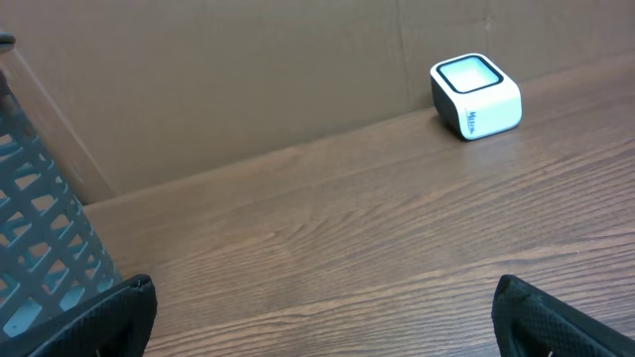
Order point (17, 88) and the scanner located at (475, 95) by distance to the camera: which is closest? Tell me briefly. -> The scanner located at (475, 95), I think.
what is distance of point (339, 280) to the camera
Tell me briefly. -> Estimated at 31.8 cm.
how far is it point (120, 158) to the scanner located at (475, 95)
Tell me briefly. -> It's about 67.6 cm.
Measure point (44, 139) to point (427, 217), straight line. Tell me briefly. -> Somewhere around 75.0 cm.
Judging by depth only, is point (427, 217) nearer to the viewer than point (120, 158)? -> Yes.
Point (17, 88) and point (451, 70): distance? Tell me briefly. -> I'd say 77.6 cm.
